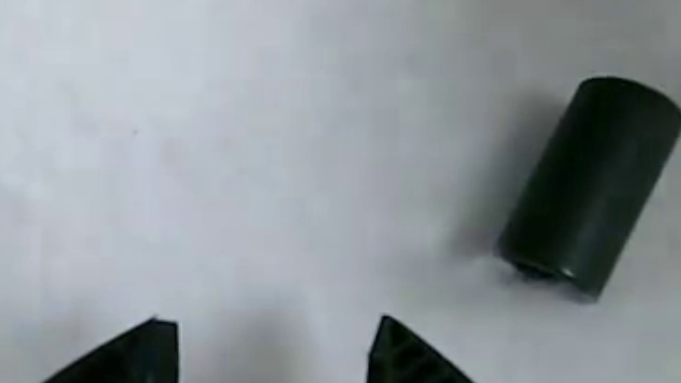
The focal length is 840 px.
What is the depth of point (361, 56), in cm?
16.4
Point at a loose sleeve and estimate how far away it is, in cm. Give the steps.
Position in the image: (590, 212)
Opposite edges: (543, 277), (640, 85)
Apparent size = sqrt((640 - 543)^2 + (277 - 85)^2) = 215 px
Real size: about 3.5 cm
Depth = focal length * real size / apparent size = 840 * 3.5 / 215 = 13.7 cm
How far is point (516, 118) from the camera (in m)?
0.154
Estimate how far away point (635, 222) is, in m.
0.136
